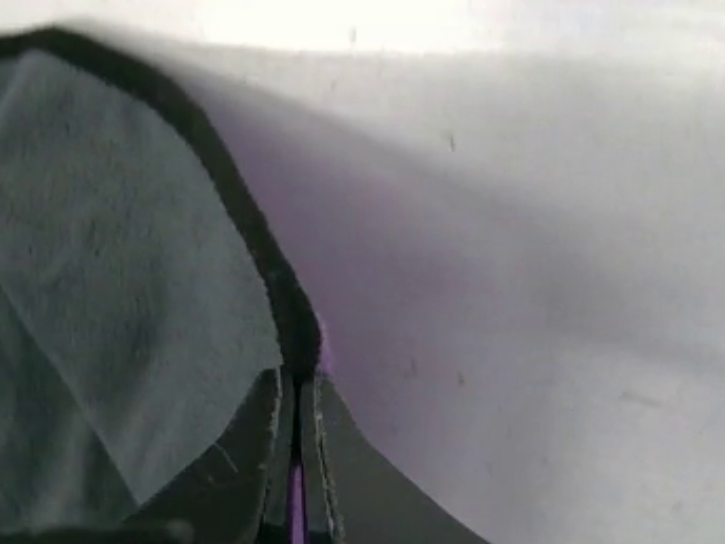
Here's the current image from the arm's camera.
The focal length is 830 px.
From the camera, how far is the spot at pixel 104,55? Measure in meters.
It's about 0.261 m away.

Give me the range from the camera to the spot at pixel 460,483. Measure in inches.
It's about 9.5 in away.

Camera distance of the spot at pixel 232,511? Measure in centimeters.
8.4 cm.

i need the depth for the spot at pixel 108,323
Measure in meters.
About 0.249 m from the camera.

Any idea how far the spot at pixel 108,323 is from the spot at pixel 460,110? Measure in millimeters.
121 mm

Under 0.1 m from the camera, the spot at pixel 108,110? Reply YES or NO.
NO

